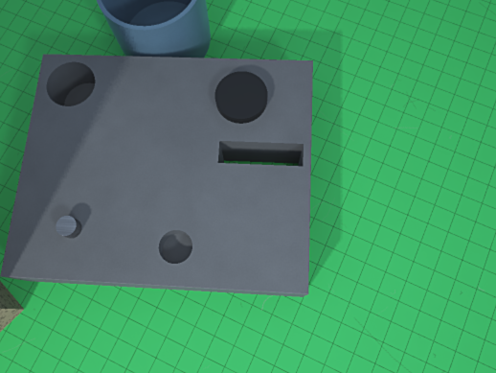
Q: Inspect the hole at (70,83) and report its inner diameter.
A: ~0.04 meters.
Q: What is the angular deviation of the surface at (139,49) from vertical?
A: ~1°.
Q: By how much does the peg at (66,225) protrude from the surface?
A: ~0.01 meters.
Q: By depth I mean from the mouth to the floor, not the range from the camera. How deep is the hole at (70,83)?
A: ~0.03 meters.
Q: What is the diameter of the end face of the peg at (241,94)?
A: ~0.04 meters.
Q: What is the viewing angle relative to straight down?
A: ~17°.
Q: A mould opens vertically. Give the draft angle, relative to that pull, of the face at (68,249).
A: ~90°.
